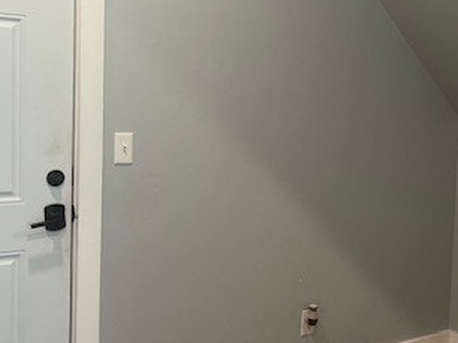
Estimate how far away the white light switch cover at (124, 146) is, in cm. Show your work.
Opposite edges: (123, 131), (123, 165)
True span ≈ 12.3 cm
Apparent span = 165 − 131 = 34 px
Focal length ≈ 730 px
Depth = focal length × true span / apparent span = 730 × 12.3 / 34 = 264.1 cm
